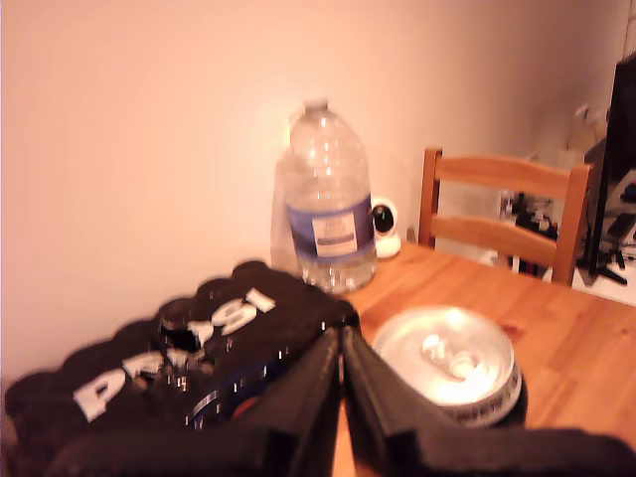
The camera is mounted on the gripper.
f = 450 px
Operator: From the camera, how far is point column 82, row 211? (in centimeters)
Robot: 58.1 centimeters
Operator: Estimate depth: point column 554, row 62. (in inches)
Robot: 56.1 inches
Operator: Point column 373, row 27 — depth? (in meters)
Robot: 0.849 meters
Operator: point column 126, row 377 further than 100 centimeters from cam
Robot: no
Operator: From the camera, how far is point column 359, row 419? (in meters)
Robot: 0.099 meters
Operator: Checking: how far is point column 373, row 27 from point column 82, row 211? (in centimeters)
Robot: 60.6 centimeters
